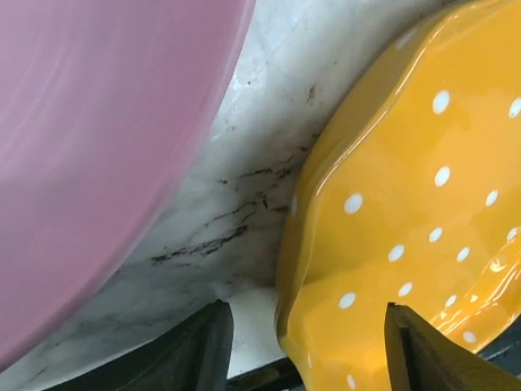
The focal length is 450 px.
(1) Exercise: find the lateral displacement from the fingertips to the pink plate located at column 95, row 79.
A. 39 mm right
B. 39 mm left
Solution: B. 39 mm left
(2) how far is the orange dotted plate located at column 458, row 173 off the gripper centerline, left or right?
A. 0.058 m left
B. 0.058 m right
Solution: B. 0.058 m right
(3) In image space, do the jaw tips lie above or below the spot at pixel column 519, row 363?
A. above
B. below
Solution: A. above
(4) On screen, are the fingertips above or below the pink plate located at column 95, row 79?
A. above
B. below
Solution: B. below
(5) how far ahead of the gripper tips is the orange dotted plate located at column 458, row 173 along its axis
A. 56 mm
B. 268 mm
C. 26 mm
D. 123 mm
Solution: A. 56 mm
